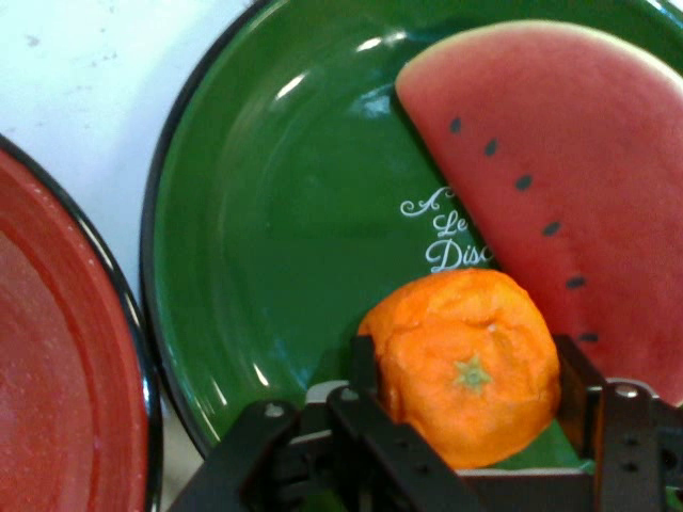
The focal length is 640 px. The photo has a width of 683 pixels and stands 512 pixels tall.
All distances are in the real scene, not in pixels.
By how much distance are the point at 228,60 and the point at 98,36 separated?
0.06m

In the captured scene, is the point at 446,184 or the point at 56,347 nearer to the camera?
the point at 56,347

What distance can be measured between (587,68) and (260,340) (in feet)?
0.45

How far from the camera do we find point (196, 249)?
0.21 metres

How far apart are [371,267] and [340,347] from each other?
0.102 ft

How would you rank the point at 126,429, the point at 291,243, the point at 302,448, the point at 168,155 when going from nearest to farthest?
1. the point at 302,448
2. the point at 126,429
3. the point at 168,155
4. the point at 291,243

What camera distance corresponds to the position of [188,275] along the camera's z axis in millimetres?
209

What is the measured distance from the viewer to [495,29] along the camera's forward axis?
22.1 cm

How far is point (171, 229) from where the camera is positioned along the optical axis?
8.14 inches

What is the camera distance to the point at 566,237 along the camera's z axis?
8.52 inches

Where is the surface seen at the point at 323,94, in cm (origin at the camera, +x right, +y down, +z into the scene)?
(-0.7, -6.0, 23.9)

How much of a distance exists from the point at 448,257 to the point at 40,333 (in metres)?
0.14

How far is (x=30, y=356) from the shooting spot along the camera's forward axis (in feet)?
0.69

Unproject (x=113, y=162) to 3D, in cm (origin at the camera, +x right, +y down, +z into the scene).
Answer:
(-8.1, -3.3, 23.1)

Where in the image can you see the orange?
[469,364]

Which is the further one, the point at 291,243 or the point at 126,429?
the point at 291,243

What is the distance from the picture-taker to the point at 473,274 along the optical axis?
0.19 meters

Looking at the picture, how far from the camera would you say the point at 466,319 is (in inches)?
7.11
